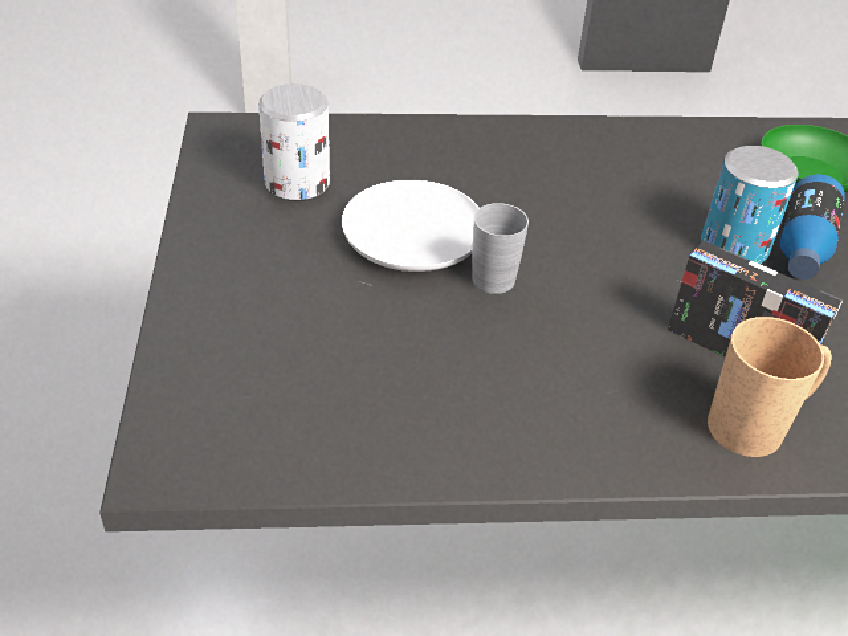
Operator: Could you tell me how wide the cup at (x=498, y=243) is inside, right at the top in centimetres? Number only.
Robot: 5.1
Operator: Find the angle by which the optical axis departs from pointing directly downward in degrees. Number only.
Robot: 48
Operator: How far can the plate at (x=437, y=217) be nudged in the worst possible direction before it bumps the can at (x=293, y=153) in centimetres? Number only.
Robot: 4.6
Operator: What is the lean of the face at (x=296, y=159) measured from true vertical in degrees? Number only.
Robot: 0
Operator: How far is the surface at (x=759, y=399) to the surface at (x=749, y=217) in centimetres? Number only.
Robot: 26.6
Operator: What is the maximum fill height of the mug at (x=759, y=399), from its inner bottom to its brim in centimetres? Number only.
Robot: 9.6
